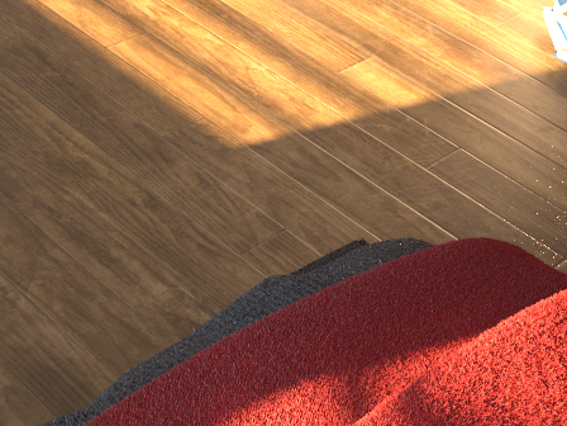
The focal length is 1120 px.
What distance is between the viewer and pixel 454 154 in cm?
220

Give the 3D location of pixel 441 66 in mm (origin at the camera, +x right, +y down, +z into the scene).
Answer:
(340, -316, 2454)

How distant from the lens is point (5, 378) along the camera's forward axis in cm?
162

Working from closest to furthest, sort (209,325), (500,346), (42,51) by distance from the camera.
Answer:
(500,346), (209,325), (42,51)

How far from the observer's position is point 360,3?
263 cm

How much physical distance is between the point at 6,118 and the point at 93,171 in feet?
0.75

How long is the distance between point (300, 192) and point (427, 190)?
9.5 inches

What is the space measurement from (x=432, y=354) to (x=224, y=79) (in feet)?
4.48

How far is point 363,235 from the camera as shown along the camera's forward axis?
198cm

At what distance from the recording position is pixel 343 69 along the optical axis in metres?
2.40

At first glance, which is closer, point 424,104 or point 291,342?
point 291,342

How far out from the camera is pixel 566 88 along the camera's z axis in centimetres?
245

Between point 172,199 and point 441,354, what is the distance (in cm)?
103

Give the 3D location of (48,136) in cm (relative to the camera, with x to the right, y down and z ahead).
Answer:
(-44, -14, 209)

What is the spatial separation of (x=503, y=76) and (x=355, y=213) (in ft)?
2.05

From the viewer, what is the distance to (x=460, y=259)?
1223 millimetres

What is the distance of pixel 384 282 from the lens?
113 cm

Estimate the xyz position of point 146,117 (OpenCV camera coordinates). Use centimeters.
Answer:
(-27, -19, 217)

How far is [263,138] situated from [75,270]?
0.52m

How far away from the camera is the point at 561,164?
7.29ft

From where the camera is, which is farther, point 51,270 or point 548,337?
point 51,270

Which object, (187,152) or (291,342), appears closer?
(291,342)

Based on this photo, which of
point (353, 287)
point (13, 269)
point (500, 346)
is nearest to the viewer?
point (500, 346)
